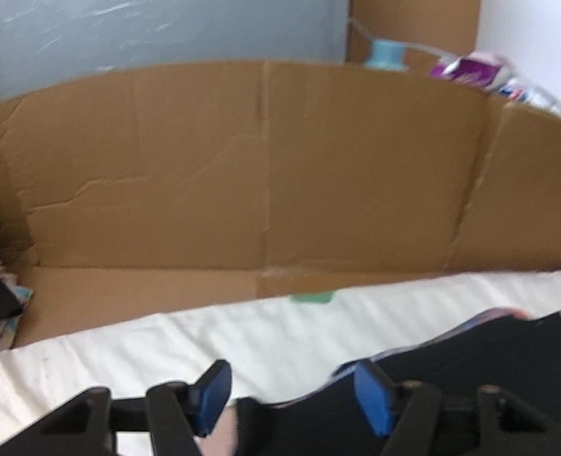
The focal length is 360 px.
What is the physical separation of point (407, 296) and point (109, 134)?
35.5cm

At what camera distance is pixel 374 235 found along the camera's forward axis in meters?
0.379

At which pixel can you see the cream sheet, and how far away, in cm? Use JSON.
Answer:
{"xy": [161, 353], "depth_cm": 26.4}

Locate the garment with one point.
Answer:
[497, 357]

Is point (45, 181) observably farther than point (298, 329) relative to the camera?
Yes

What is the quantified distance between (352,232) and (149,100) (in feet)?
0.843

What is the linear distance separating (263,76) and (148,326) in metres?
0.252

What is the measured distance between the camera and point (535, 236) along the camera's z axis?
34.3 centimetres

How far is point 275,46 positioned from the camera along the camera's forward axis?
0.352m

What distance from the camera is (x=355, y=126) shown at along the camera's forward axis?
0.337 m

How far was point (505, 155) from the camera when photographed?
294 mm

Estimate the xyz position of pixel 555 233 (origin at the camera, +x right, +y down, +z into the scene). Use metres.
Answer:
(0.328, -0.008, 0.336)

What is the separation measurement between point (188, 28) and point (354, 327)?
0.340 m

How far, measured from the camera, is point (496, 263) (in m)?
0.369

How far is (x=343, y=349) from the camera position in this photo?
274 mm

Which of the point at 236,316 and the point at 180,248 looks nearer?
the point at 236,316

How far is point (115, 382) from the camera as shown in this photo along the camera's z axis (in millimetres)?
238

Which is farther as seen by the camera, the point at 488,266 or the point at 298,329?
the point at 488,266

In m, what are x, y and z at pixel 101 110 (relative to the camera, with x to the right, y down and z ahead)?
(-0.190, -0.131, 0.334)

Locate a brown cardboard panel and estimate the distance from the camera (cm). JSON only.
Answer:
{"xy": [267, 174], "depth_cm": 36.7}
